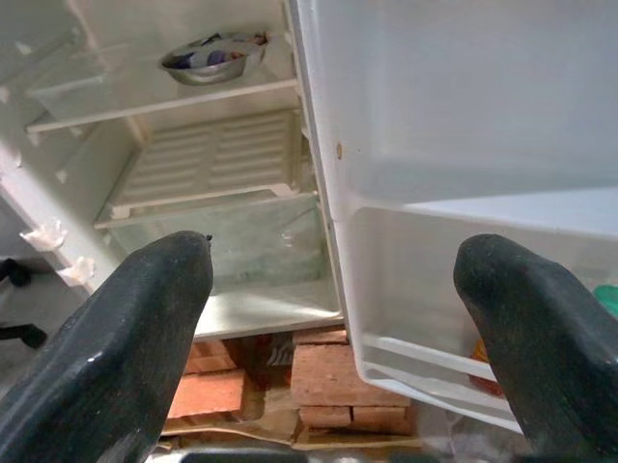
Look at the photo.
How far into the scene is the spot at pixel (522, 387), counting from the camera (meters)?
Approx. 0.076 meters
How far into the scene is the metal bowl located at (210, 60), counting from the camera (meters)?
Approx. 0.542 meters
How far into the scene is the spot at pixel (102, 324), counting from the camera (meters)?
Approx. 0.060 meters
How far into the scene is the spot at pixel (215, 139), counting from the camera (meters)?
Approx. 0.772 meters
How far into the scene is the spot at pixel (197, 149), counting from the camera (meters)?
Approx. 0.755 meters
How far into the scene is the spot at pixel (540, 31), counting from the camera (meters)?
Approx. 0.274 meters
